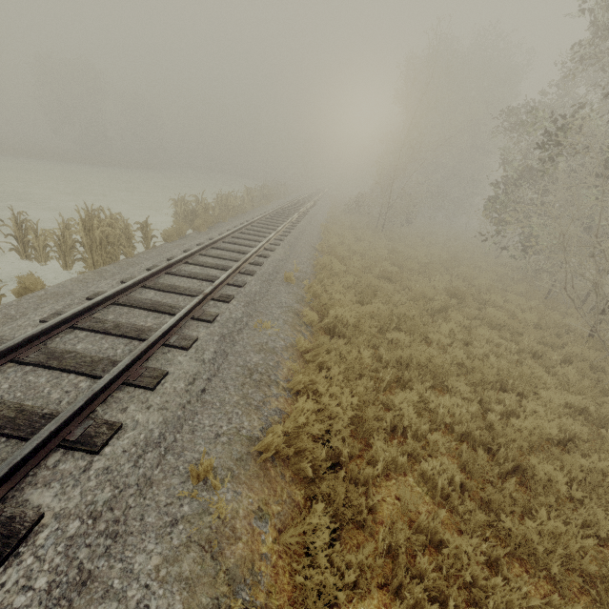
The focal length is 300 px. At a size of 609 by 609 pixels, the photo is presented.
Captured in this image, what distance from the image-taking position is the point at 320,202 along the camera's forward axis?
1292 inches

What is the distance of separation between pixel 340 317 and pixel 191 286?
368cm

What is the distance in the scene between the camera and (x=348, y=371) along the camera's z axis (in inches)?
231

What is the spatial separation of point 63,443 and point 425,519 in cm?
413

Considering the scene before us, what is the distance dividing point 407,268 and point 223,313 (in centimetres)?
953

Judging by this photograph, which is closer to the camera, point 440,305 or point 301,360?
point 301,360

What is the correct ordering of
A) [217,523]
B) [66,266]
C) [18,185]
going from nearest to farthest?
1. [217,523]
2. [66,266]
3. [18,185]

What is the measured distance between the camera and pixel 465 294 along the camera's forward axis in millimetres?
10531

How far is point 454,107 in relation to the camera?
27.5 metres

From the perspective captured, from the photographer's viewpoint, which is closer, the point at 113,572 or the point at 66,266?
the point at 113,572

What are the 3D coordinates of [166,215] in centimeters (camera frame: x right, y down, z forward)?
(-851, -547, 1876)

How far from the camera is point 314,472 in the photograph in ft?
12.8

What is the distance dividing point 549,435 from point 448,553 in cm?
283

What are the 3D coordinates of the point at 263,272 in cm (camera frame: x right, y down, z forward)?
(-121, -96, 902)

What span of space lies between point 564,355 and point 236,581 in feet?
29.8

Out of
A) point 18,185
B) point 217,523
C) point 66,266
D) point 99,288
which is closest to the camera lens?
point 217,523

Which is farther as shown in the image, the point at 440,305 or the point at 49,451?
the point at 440,305

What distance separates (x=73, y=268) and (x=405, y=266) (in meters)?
12.2

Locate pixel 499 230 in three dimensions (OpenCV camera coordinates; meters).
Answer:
(8.66, -3.30, 13.52)

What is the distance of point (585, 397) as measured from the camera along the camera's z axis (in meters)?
6.26

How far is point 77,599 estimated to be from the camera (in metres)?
2.21
